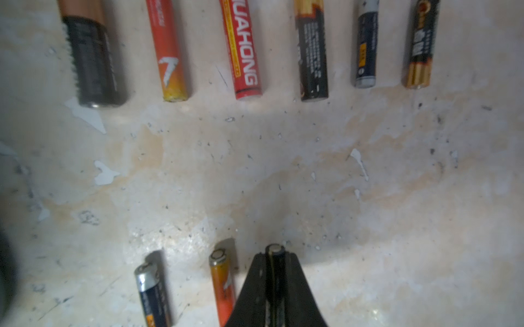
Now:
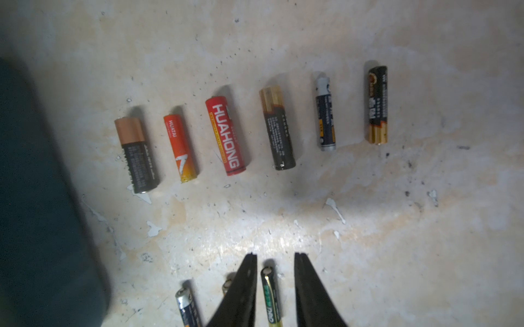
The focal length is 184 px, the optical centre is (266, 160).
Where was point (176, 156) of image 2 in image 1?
[160, 57]
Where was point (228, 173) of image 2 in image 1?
[239, 94]
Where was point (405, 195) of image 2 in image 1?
[430, 153]
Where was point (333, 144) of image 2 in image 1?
[374, 77]
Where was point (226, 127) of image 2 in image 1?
[245, 24]
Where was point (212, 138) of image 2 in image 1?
[217, 45]
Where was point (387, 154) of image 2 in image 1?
[420, 105]
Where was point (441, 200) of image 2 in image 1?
[461, 162]
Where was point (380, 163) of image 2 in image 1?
[412, 114]
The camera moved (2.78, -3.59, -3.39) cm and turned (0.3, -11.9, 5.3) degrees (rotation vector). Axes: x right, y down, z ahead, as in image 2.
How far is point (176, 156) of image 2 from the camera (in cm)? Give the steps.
Match in image 1: (160, 57)
Lens distortion: small, but non-square pixels can throw off triangulation
Estimated depth ≈ 12.3 cm
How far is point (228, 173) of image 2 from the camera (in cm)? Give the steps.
Match in image 1: (239, 94)
Lens distortion: small
Without the rotation = (239, 94) rotated by (-0.3, 11.9, -5.3) degrees = (272, 97)
Shift in y = 97 - 173 = -76 px
Pixels from centre = 97 - 160 = -63 px
Depth = (focal length × move down - pixels from centre × move ahead) / shift = (184 × (-3.59) - (-63) × (-3.39)) / (-76) = (-660.56 - 213.57) / (-76) = -874.13 / (-76) = 11.5 cm
